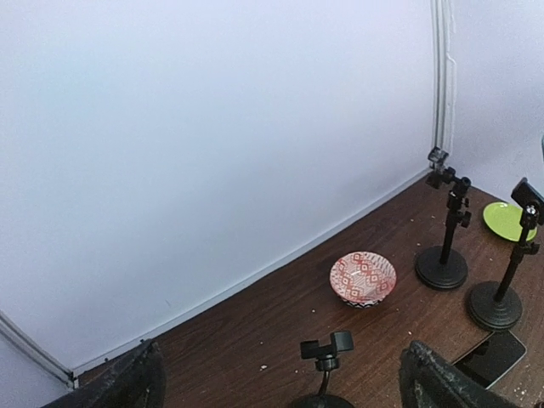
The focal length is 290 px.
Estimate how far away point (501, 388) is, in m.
0.290
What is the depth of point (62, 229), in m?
0.365
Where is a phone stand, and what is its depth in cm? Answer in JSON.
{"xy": [494, 305], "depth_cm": 38.8}
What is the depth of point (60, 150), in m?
0.325
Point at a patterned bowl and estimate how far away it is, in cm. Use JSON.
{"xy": [363, 276], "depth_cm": 52.6}
